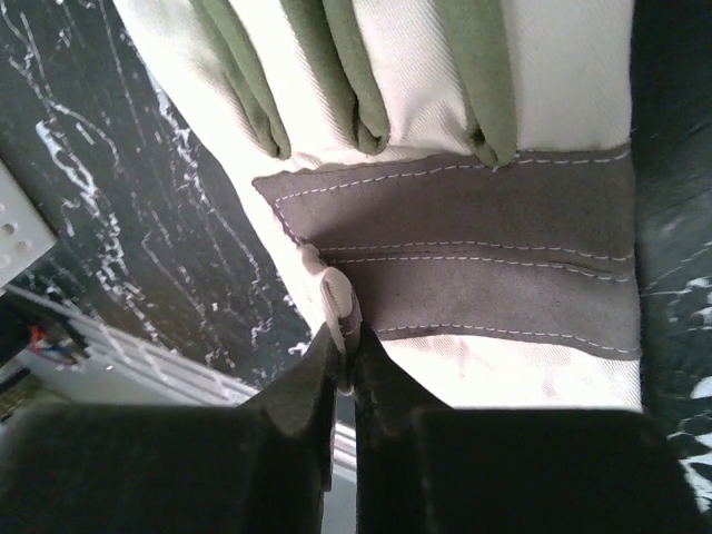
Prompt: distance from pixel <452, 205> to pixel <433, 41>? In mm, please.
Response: 46 mm

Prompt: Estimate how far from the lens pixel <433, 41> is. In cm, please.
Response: 9.7 cm

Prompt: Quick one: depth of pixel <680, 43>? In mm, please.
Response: 88 mm

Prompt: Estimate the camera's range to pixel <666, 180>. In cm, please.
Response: 10.6 cm

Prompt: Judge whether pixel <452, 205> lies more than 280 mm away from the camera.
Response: no

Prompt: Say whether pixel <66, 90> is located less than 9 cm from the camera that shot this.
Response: no

